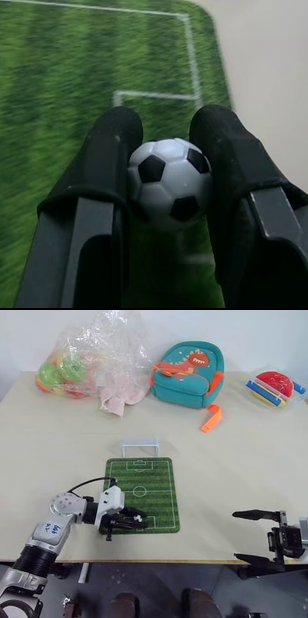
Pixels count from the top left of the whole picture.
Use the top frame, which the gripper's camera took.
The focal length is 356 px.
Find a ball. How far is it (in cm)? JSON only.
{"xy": [171, 178], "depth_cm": 7.7}
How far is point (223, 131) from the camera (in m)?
0.08
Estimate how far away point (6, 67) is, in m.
0.14
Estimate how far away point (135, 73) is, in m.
0.14
